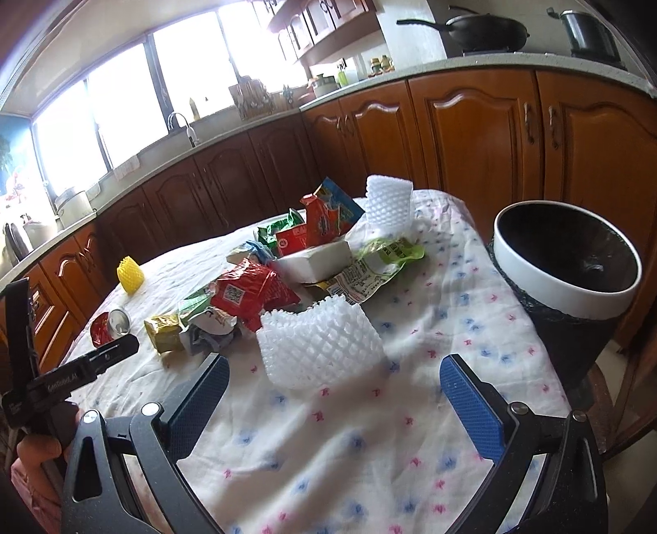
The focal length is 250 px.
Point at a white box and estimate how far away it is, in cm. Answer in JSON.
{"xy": [316, 261], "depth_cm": 22.6}
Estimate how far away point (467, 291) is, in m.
0.193
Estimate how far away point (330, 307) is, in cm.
15.4
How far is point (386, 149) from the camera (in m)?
0.873
